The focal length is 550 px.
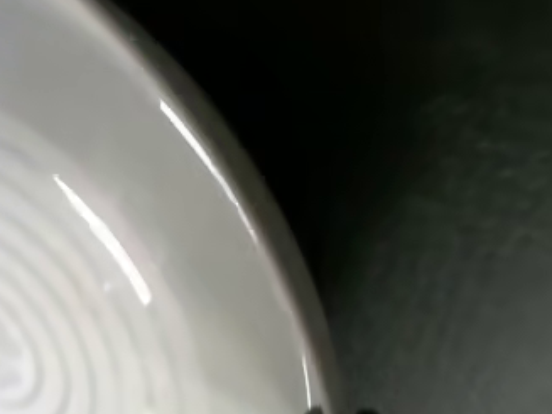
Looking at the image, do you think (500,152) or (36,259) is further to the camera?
(36,259)

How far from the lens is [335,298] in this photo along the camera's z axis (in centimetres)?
11.2

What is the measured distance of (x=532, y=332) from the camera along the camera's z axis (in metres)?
0.101

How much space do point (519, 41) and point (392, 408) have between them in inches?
3.12

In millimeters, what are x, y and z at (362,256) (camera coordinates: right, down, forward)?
(17, 10, 107)

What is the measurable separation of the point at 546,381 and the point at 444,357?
0.068 ft

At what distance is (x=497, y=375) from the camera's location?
0.350 feet

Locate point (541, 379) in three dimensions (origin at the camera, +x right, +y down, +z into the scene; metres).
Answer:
(0.054, 0.035, 0.104)

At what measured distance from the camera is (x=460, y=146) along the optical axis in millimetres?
94

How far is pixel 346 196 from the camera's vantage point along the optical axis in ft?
0.342

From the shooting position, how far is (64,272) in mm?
115

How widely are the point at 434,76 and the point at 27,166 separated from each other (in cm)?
7.7

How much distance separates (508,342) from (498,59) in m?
0.054

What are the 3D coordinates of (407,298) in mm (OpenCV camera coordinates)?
(27, 18, 107)

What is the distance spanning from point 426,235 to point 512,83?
31 mm

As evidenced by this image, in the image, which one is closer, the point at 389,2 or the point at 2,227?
the point at 389,2

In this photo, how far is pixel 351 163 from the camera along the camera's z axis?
10.2 cm

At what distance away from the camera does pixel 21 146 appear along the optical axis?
0.109 m

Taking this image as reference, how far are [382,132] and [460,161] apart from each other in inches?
0.58

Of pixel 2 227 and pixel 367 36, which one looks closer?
pixel 367 36

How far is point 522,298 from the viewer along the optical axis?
100mm
